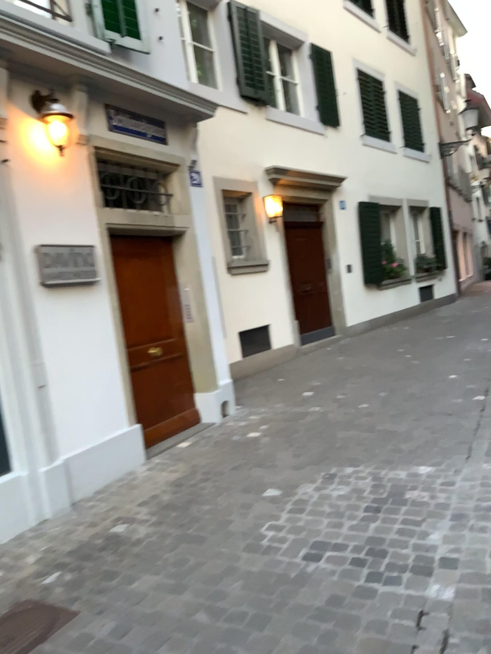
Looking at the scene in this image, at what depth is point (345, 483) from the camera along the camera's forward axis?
136 inches

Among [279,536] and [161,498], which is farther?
[161,498]

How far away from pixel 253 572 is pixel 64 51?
3441mm

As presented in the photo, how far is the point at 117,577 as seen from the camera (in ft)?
8.73

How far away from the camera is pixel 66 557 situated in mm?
2936

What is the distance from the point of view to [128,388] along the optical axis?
4527 mm

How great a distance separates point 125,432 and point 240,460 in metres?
0.93

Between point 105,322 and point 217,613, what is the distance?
248 cm

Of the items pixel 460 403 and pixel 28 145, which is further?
pixel 460 403

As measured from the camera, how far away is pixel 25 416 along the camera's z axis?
3.50 metres

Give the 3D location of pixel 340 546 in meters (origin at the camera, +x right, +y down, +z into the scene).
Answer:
(0.47, 1.11, 2.69)

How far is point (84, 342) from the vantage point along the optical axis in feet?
13.1

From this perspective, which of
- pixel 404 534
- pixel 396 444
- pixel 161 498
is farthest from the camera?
pixel 396 444

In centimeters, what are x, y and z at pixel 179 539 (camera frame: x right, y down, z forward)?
(-35, 119, 297)

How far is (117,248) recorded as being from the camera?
470 centimetres

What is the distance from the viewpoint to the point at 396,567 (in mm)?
2453

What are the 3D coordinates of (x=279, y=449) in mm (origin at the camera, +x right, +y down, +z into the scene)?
(267, 1007, 4242)

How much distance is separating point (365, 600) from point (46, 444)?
7.50ft

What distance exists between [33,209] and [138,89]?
4.64 ft

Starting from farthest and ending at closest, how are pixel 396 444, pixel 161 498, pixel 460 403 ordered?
1. pixel 460 403
2. pixel 396 444
3. pixel 161 498

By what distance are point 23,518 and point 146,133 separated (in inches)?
126

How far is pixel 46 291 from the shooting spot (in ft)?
12.1
